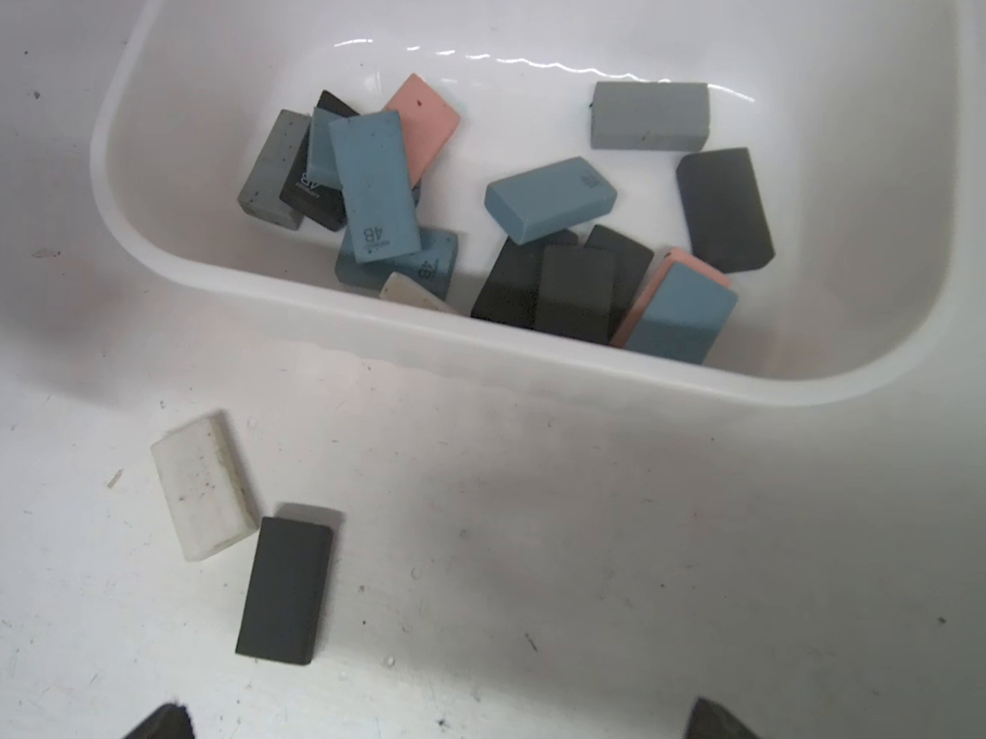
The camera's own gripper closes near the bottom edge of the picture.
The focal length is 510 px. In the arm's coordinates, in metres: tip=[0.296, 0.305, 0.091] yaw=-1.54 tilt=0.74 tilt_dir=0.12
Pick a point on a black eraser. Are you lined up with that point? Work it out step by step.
Black eraser: pixel (279, 617)
Spot straight below the gripper: (456, 669)
Offset right in the picture: about -0.061 m
Offset up in the picture: about 0.016 m
Picture right, in the arm's axes = (cos(yaw), sin(yaw)) = (cos(-1.54), sin(-1.54)) = (0.031, -1.000)
Picture up, in the arm's axes = (-sin(yaw), cos(yaw)) = (1.000, 0.031)
Move = offset right * picture right + offset up * picture up = -0.061 * (0.031, -1.000) + 0.016 * (1.000, 0.031) = (0.014, 0.061) m
Target = tip + move = (0.296, 0.305) + (0.014, 0.061) = (0.310, 0.366) m
Length of the move = sqrt(0.014^2 + 0.061^2) = 0.063 m
Lined up (within 0.02 m)? 0.063 >= 0.02, so no
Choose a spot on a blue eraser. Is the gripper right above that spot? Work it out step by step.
Blue eraser: pixel (561, 195)
Spot straight below the gripper: (456, 669)
Offset right in the picture: about 0.041 m
Offset up in the picture: about 0.158 m
Picture right, in the arm's axes = (cos(yaw), sin(yaw)) = (cos(-1.54), sin(-1.54)) = (0.031, -1.000)
Picture up, in the arm's axes = (-sin(yaw), cos(yaw)) = (1.000, 0.031)
Move = offset right * picture right + offset up * picture up = 0.041 * (0.031, -1.000) + 0.158 * (1.000, 0.031) = (0.159, -0.036) m
Target = tip + move = (0.296, 0.305) + (0.159, -0.036) = (0.455, 0.269) m
Length of the move = sqrt(0.159^2 + (-0.036)^2) = 0.163 m
Lined up (within 0.02 m)? 0.163 >= 0.02, so no
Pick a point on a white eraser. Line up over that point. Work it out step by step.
White eraser: pixel (203, 488)
Spot straight below the gripper: (456, 669)
Offset right in the picture: about -0.092 m
Offset up in the picture: about 0.057 m
Picture right, in the arm's axes = (cos(yaw), sin(yaw)) = (cos(-1.54), sin(-1.54)) = (0.031, -1.000)
Picture up, in the arm's axes = (-sin(yaw), cos(yaw)) = (1.000, 0.031)
Move = offset right * picture right + offset up * picture up = -0.092 * (0.031, -1.000) + 0.057 * (1.000, 0.031) = (0.054, 0.094) m
Target = tip + move = (0.296, 0.305) + (0.054, 0.094) = (0.350, 0.399) m
Length of the move = sqrt(0.054^2 + 0.094^2) = 0.108 m
Lined up before moving (within 0.02 m)? 0.108 >= 0.02, so no
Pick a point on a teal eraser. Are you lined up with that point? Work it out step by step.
Teal eraser: pixel (365, 135)
Spot straight below the gripper: (456, 669)
Offset right in the picture: about -0.030 m
Offset up in the picture: about 0.168 m
Picture right, in the arm's axes = (cos(yaw), sin(yaw)) = (cos(-1.54), sin(-1.54)) = (0.031, -1.000)
Picture up, in the arm's axes = (-sin(yaw), cos(yaw)) = (1.000, 0.031)
Move = offset right * picture right + offset up * picture up = -0.030 * (0.031, -1.000) + 0.168 * (1.000, 0.031) = (0.167, 0.035) m
Target = tip + move = (0.296, 0.305) + (0.167, 0.035) = (0.463, 0.340) m
Length of the move = sqrt(0.167^2 + 0.035^2) = 0.171 m
Lined up (within 0.02 m)? 0.171 >= 0.02, so no
